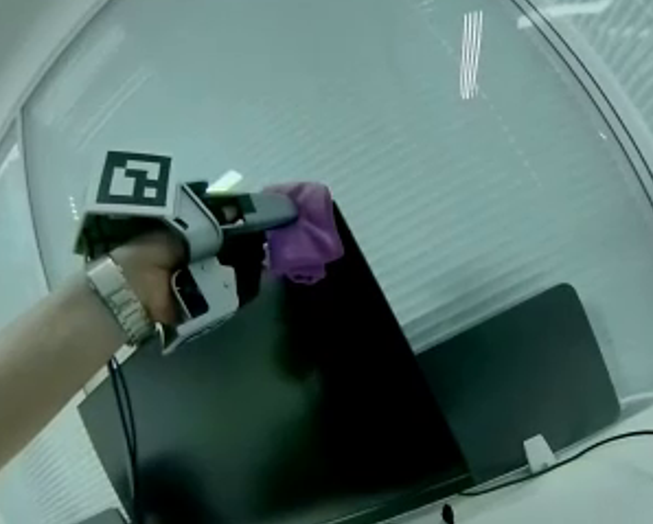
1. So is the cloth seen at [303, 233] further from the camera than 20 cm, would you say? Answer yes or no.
yes
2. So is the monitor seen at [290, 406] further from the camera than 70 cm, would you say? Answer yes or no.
no
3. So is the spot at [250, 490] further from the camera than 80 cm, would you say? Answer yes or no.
no
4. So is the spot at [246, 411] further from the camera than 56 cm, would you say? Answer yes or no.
no
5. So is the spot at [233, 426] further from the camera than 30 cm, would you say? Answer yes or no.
yes
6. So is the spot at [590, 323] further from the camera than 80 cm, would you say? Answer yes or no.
no
